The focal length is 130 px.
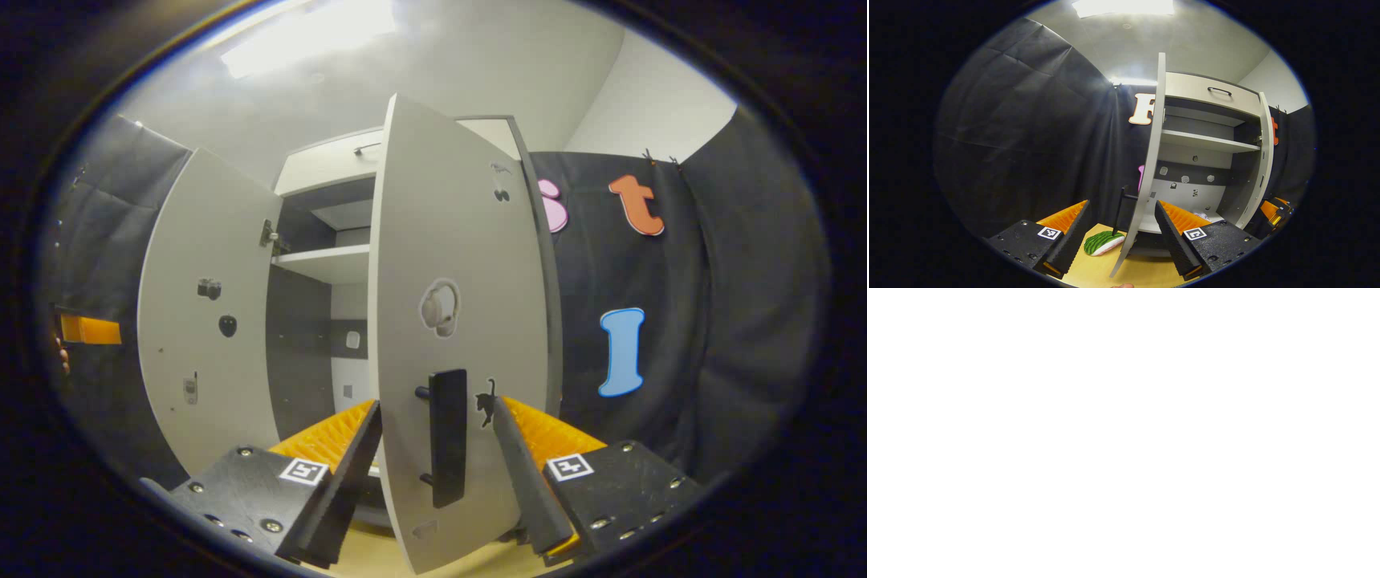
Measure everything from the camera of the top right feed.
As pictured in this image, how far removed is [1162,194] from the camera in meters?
0.65

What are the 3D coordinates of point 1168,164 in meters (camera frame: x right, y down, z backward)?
(0.243, 0.120, -0.666)

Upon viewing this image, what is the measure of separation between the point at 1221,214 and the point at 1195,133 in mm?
584

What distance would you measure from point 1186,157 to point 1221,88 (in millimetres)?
448

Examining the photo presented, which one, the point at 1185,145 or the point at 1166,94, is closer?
the point at 1166,94

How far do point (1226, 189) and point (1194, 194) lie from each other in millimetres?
217

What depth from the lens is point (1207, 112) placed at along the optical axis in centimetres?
51.1

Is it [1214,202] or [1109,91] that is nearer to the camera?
[1214,202]

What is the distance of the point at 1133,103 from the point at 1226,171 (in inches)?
30.94

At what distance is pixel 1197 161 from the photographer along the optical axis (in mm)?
628

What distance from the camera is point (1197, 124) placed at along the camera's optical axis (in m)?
0.65

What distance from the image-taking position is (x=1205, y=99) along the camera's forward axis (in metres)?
0.41

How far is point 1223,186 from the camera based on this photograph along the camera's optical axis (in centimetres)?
56.0

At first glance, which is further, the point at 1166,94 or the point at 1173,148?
the point at 1173,148

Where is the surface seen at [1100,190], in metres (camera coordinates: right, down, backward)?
(-0.150, 0.311, -0.726)

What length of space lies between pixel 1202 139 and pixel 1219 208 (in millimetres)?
556

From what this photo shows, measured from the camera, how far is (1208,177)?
1.956ft

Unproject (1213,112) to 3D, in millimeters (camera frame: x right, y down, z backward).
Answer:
(408, -169, -469)

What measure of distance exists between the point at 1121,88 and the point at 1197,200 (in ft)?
3.23

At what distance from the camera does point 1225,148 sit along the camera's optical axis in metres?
0.49

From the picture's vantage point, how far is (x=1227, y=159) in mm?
578
